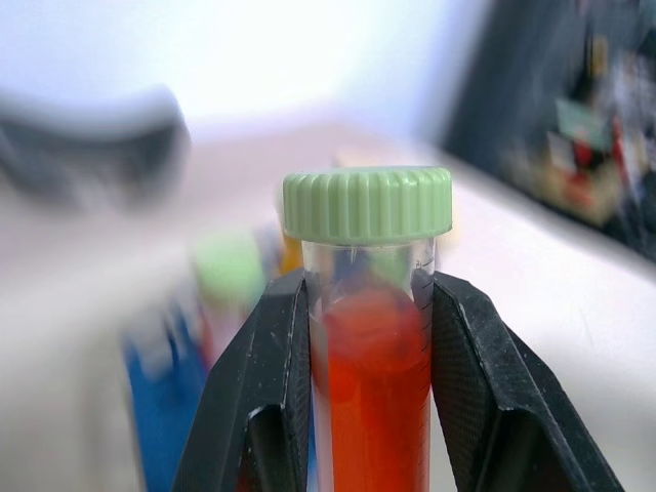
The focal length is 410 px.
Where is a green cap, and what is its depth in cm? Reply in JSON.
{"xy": [367, 205], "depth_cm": 7.1}
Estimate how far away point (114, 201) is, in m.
0.428
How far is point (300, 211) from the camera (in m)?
0.077
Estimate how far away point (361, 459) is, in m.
0.088
